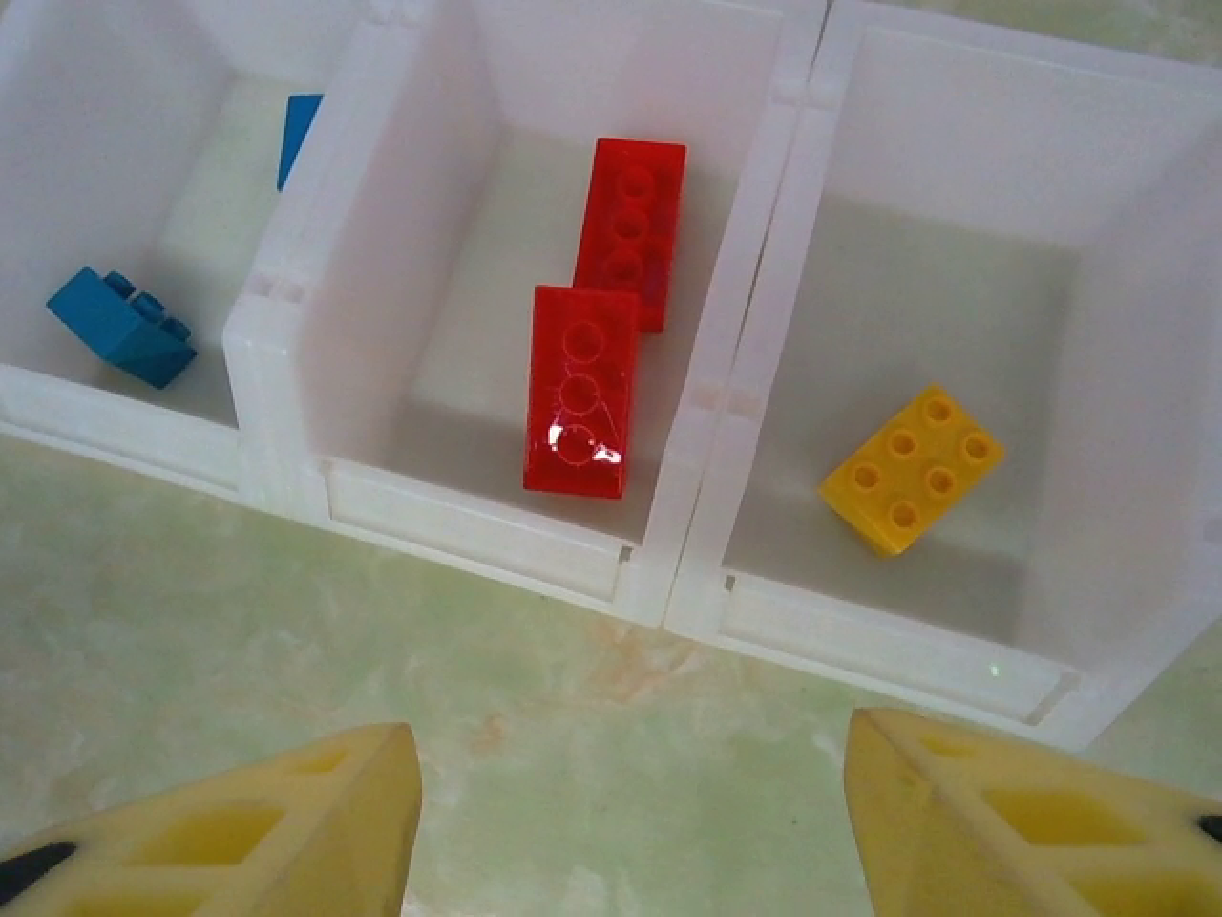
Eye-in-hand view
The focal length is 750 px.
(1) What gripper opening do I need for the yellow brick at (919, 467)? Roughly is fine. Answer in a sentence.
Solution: My estimate is 3 cm.
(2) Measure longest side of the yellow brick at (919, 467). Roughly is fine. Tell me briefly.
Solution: Probably 5 cm.
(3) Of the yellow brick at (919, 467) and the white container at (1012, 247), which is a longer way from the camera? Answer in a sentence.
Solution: The white container is further away.
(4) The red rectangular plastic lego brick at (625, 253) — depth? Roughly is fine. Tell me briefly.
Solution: 25 cm or so.
